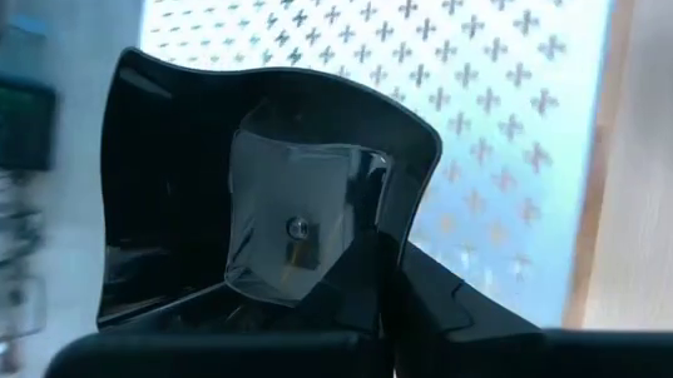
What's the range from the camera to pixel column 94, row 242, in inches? 80.1 inches
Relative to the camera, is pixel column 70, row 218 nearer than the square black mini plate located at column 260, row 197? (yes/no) no
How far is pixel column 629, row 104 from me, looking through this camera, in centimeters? 21.6 centimeters
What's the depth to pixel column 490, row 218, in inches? 4.8 inches
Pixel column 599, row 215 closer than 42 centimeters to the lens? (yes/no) yes
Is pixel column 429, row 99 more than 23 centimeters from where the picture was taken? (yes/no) no
